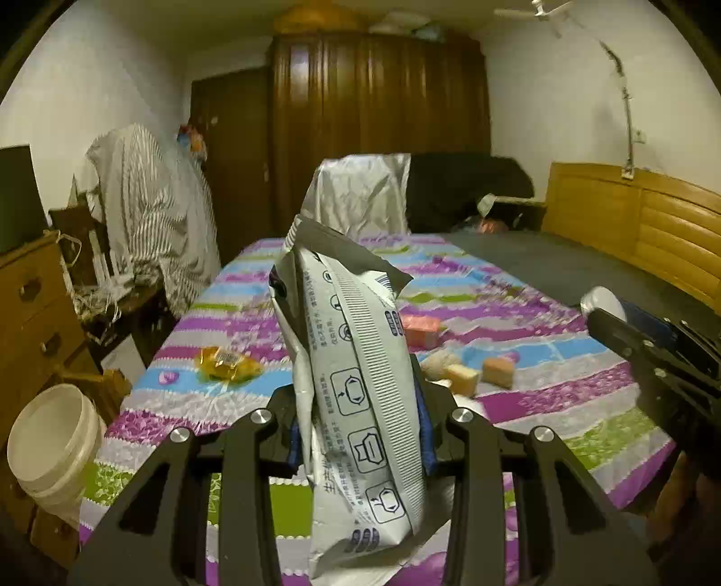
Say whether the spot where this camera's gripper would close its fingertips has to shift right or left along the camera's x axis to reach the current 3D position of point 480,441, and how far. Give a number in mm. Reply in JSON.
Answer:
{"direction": "right", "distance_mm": 34}

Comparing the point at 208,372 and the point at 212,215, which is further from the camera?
the point at 212,215

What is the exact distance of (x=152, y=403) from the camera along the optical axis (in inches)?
11.78

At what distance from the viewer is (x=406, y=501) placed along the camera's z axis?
7.2 cm

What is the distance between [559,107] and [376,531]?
2222 millimetres

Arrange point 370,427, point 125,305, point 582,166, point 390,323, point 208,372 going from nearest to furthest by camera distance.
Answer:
1. point 370,427
2. point 390,323
3. point 208,372
4. point 125,305
5. point 582,166

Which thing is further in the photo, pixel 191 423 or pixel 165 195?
pixel 165 195

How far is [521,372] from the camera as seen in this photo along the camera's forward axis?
37.9 cm

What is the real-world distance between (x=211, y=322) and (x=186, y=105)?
273.6cm

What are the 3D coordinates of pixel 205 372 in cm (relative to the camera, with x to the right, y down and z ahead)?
(-24.7, 11.2, 37.1)

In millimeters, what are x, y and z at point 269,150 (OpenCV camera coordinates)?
(-879, -1390, 2211)

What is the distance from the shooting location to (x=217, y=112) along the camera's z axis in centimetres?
193.9

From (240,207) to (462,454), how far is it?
2737 mm

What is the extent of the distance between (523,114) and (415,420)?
245.2 cm

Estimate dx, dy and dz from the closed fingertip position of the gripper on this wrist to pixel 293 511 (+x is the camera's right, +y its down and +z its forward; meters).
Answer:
(-0.065, 0.160, 0.064)

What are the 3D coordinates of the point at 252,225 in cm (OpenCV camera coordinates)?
(-106.3, -71.7, 244.2)

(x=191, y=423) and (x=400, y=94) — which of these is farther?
(x=400, y=94)

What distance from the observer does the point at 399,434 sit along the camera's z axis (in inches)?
3.16

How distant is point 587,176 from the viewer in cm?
112.2

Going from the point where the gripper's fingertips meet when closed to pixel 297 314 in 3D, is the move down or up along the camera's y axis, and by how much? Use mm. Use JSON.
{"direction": "up", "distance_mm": 30}

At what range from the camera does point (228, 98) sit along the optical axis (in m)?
1.898

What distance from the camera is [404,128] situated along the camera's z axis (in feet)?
6.285

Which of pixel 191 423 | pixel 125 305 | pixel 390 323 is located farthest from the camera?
pixel 125 305

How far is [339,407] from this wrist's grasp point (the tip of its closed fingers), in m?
0.048

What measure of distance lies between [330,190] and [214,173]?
147.9 cm

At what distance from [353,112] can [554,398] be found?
7.242 ft

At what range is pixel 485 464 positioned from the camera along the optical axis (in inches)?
2.31
